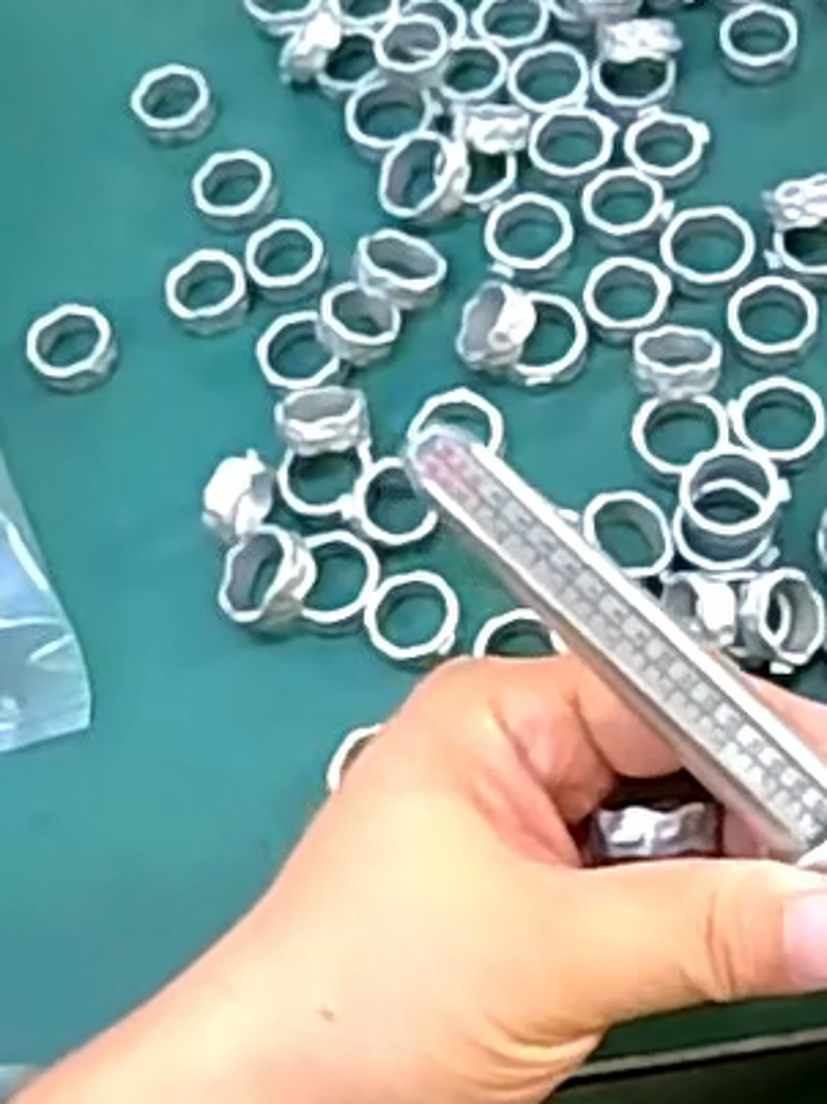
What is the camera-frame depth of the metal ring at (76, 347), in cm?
38.3
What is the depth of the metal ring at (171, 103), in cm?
41.8
